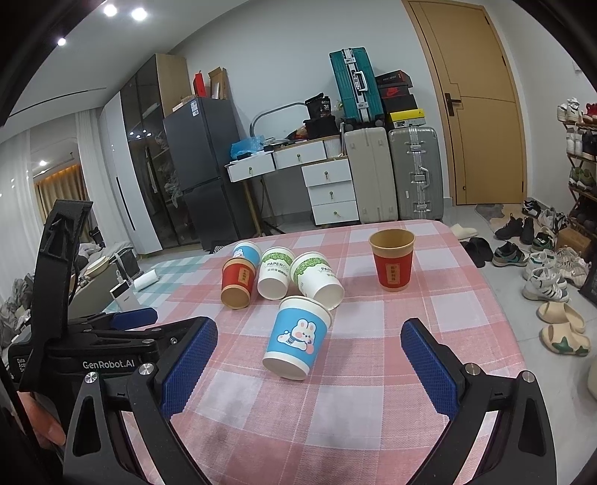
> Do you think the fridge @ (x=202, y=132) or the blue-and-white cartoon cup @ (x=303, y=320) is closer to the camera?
blue-and-white cartoon cup
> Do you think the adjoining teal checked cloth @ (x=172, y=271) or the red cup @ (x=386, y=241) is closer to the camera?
red cup
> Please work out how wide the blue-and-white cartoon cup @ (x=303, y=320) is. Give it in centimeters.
5.9
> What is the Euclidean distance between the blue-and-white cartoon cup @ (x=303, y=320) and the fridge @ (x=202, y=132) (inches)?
78.2
